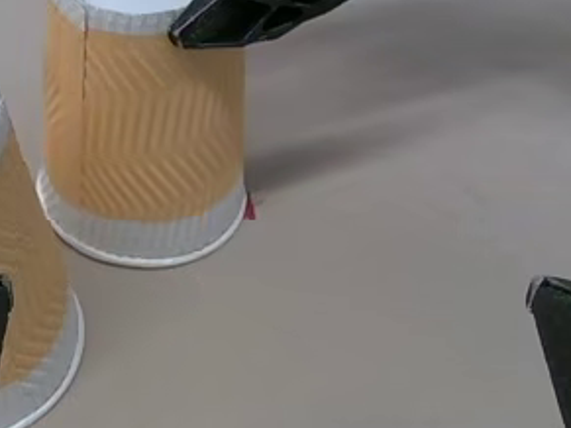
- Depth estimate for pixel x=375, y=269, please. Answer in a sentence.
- From the viewpoint of this photo, pixel x=375, y=269 is 25.2 centimeters away.
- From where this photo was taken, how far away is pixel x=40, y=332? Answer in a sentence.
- From the viewpoint of this photo, pixel x=40, y=332 is 19.6 centimeters away.
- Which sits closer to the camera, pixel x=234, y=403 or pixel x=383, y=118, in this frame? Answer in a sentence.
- Between pixel x=234, y=403 and pixel x=383, y=118, the one closer to the camera is pixel x=234, y=403.
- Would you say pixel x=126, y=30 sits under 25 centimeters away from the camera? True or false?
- True
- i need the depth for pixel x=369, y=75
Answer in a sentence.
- Pixel x=369, y=75 lies at roughly 32.7 centimeters from the camera.
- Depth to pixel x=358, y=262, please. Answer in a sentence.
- Seen from the camera, pixel x=358, y=262 lies at a depth of 25.3 centimeters.
